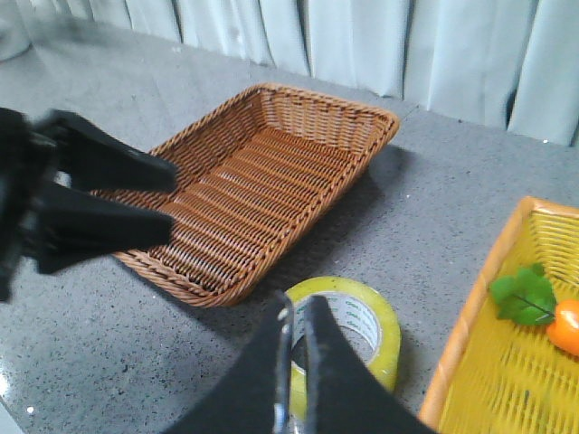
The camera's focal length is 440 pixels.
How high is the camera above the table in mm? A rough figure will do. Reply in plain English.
The lens's height over the table is 356 millimeters.

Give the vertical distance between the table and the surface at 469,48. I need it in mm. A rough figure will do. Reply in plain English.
The surface at 469,48 is 113 millimeters above the table.

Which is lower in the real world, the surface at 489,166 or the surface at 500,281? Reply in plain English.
Of the surface at 489,166 and the surface at 500,281, the surface at 489,166 is lower.

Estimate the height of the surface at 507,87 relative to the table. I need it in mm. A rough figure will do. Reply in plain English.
Relative to the table, the height of the surface at 507,87 is 68 millimeters.

